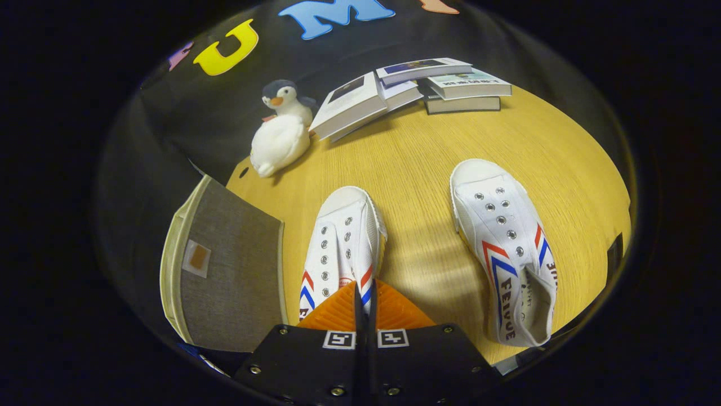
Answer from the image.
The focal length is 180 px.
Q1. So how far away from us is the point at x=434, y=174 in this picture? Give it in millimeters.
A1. 241 mm

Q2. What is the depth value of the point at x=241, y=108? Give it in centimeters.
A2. 54.4 cm

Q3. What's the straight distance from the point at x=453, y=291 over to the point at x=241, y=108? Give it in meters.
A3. 0.953 m

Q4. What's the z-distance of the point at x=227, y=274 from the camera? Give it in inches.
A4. 6.6 in

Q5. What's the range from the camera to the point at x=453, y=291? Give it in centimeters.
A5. 15.7 cm

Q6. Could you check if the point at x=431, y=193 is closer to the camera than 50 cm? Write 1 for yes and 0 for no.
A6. 1

